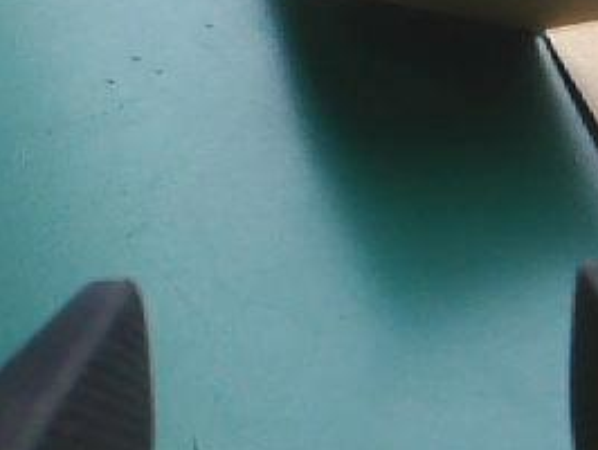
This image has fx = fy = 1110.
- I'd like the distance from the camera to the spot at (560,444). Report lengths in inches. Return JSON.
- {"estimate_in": 10.9}
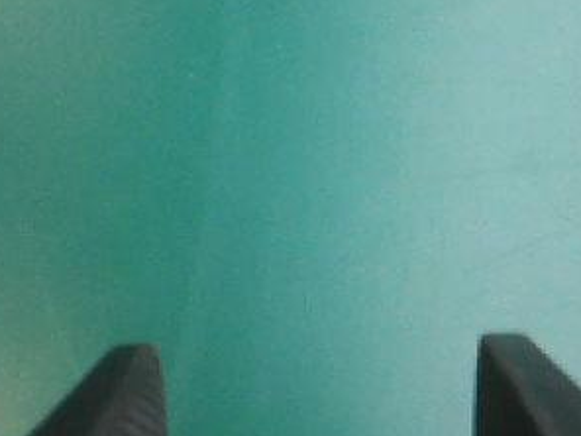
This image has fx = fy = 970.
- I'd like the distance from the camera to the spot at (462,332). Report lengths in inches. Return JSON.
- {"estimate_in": 11.9}
